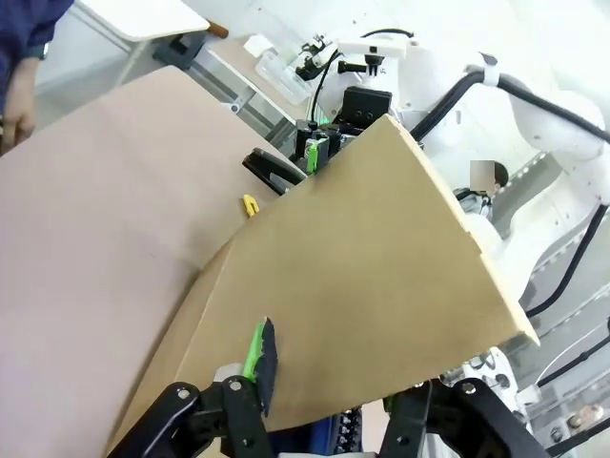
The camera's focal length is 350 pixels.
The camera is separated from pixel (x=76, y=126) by 355 mm.
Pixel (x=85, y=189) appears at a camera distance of 320 mm.
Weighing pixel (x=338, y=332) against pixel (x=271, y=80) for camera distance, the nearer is pixel (x=338, y=332).
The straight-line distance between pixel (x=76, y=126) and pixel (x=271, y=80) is 1365 mm.
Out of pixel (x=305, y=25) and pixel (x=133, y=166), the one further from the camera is pixel (x=305, y=25).
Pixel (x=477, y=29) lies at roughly 2430 mm from the camera.
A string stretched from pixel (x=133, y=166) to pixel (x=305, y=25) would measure 2724 mm.
